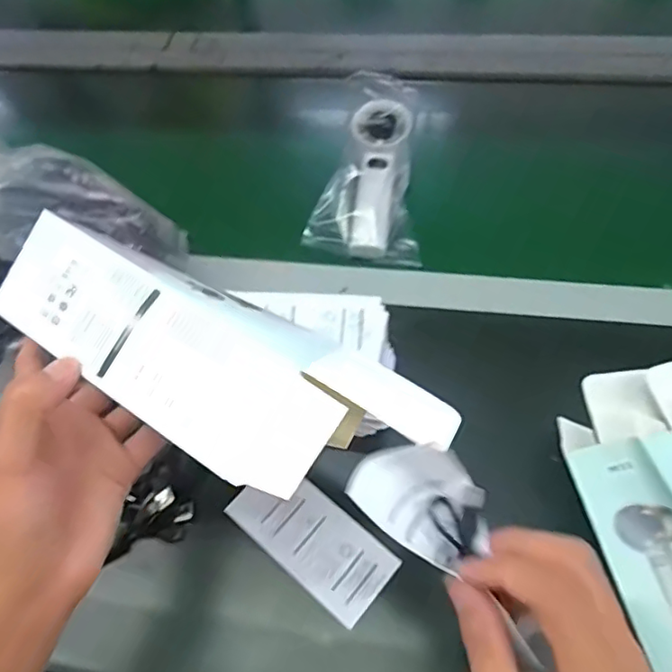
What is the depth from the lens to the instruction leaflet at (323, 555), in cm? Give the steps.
Edge pixels: (244, 488), (374, 600)
Real span across the line of sight ≈ 11.9 cm
Span in pixels = sqrt((374 - 244)^2 + (600 - 488)^2) = 172 px
Focal length ≈ 580 px
Depth = focal length * real span / span in pixels = 580 * 11.9 / 172 = 40.1 cm
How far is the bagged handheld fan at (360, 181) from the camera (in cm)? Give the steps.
Edge pixels: (400, 80), (344, 258)
Real span across the line of sight ≈ 17.7 cm
Span in pixels = sqrt((400 - 344)^2 + (258 - 80)^2) = 187 px
Depth = focal length * real span / span in pixels = 580 * 17.7 / 187 = 54.9 cm
